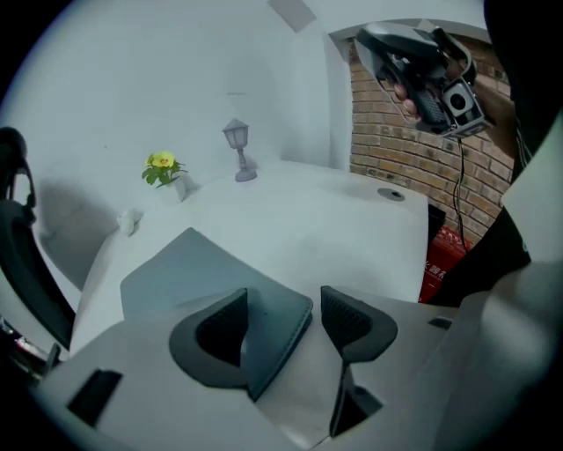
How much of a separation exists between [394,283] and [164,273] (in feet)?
0.865

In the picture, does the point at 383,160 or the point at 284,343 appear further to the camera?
the point at 383,160

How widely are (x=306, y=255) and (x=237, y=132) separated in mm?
372

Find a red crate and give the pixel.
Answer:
(440,255)

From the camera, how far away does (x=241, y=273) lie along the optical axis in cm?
12.7

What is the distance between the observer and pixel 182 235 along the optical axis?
18.5 centimetres

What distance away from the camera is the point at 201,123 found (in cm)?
34.0

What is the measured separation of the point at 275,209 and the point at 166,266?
194 mm

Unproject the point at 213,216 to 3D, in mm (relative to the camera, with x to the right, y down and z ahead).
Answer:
(-138, -17, 248)

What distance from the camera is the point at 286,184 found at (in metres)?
0.337

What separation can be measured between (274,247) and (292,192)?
0.547ft

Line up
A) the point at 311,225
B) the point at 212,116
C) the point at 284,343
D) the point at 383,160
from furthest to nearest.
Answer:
the point at 383,160
the point at 212,116
the point at 311,225
the point at 284,343

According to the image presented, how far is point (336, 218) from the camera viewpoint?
20.2 centimetres

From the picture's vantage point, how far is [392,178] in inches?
22.16

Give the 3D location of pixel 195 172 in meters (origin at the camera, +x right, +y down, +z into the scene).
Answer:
(-0.303, -0.184, 0.400)

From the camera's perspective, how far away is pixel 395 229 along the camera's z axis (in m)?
0.166

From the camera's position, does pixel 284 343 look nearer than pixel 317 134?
Yes

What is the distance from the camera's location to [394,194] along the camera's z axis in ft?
0.829
